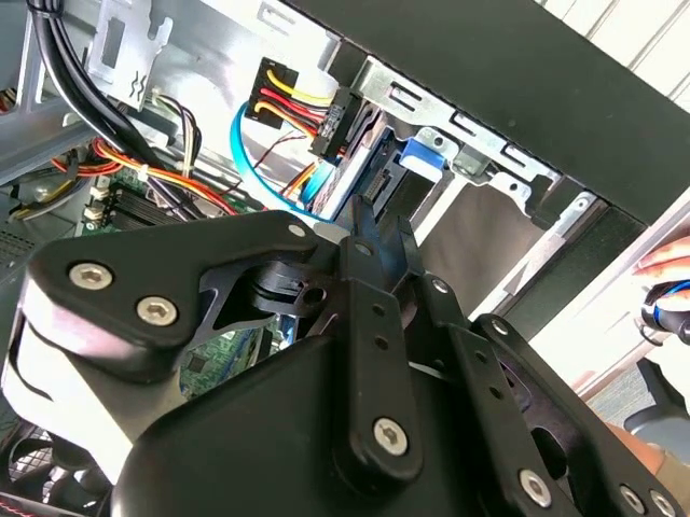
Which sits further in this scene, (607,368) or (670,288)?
(607,368)

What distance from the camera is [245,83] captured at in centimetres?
29.9

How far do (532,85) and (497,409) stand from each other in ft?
0.336

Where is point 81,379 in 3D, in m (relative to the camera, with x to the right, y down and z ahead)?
(-0.041, 0.019, 0.066)

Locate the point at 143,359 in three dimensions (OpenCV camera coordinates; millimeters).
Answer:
(-32, 16, 67)

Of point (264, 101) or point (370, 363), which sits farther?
point (264, 101)

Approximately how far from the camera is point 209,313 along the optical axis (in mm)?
100

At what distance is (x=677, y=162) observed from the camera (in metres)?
0.143

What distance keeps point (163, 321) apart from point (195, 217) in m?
0.213

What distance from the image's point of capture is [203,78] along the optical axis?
0.299 meters

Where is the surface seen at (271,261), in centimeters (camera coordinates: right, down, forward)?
(-1.8, 0.1, 10.4)

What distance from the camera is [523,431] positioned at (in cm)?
7.8

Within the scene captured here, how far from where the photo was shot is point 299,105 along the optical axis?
5.82 inches

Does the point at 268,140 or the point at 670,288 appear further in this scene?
the point at 670,288

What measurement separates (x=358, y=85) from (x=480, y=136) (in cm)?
4.5

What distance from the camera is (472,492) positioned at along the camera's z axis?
0.231 ft

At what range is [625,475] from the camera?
0.083 metres

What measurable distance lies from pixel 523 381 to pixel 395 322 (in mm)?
40

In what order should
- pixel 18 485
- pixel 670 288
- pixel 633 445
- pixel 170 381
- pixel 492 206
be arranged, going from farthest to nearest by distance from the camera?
pixel 633 445 → pixel 670 288 → pixel 18 485 → pixel 492 206 → pixel 170 381

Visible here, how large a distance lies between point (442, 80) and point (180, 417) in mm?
120

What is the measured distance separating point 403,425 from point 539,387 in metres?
0.051

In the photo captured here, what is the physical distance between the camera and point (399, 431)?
0.067m

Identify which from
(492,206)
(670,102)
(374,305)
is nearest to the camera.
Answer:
(374,305)
